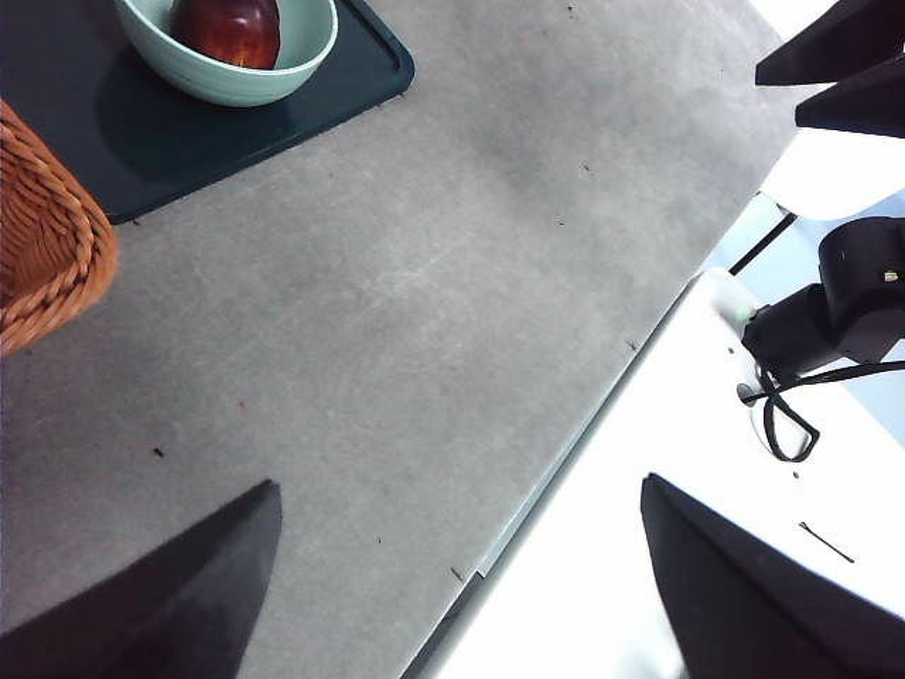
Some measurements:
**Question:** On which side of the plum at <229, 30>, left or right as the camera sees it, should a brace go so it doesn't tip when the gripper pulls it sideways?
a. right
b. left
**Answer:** a

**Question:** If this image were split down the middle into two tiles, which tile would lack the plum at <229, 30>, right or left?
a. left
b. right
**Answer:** b

